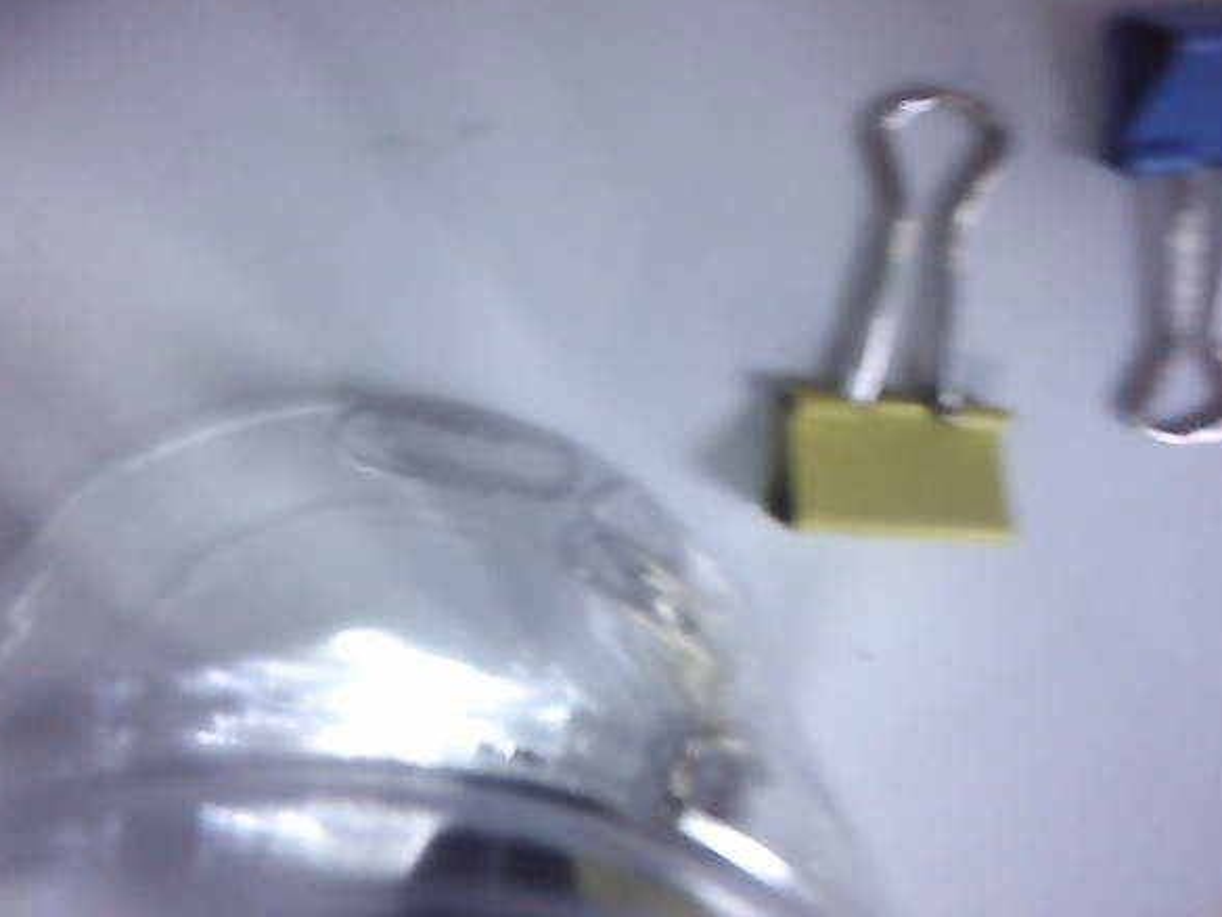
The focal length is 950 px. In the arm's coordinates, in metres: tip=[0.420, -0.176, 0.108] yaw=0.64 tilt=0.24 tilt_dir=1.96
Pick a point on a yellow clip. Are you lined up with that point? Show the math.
Yellow clip: at (869, 461)
Going straight down, the gripper lands at: (515, 680)
Offset right in the image ≈ 0.041 m
Offset up in the image ≈ 0.030 m
Image right, in the arm's axes = (cos(yaw), sin(yaw)) = (cos(0.64), sin(0.64)) = (0.802, 0.597)
Image up, in the arm's axes = (-sin(yaw), cos(yaw)) = (-0.597, 0.802)
Move = offset right × image right + offset up × image up = 0.041 × (0.802, 0.597) + 0.030 × (-0.597, 0.802) = (0.015, 0.049) m
Target = tip + move = (0.420, -0.176) + (0.015, 0.049) = (0.435, -0.127) m
Distance to move = √(0.015² + 0.049²) = 0.051 m
Lined up (within 0.02 m)? 0.051 ≥ 0.02, so no
